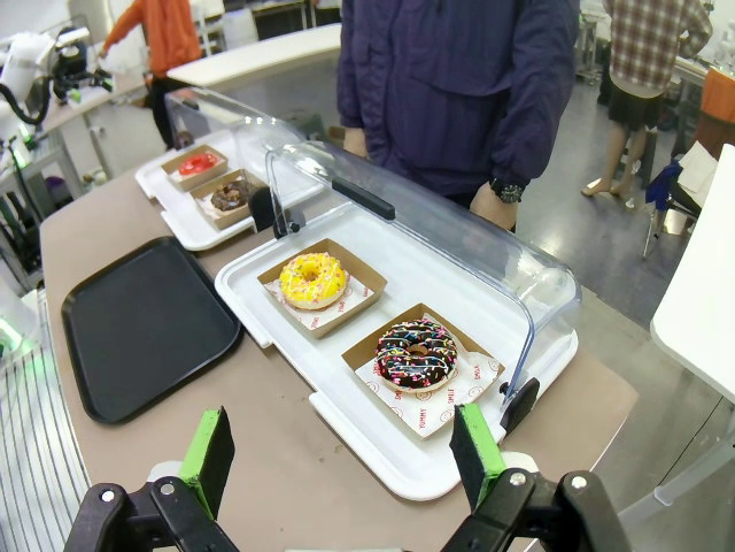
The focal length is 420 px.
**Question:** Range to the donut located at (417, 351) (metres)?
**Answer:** 0.459

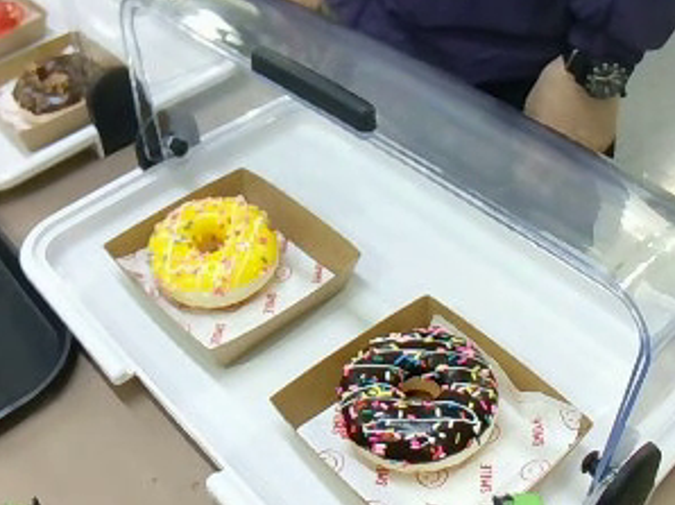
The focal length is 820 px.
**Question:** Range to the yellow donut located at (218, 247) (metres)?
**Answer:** 0.574

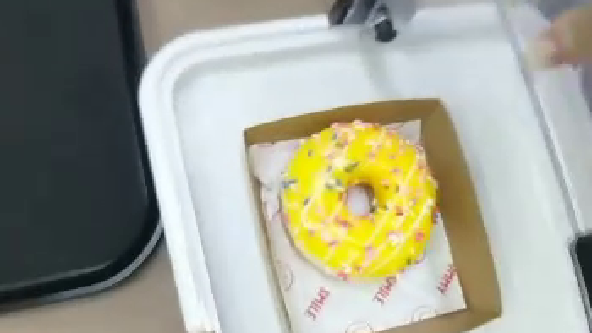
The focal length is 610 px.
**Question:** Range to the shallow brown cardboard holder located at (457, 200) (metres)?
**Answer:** 0.372

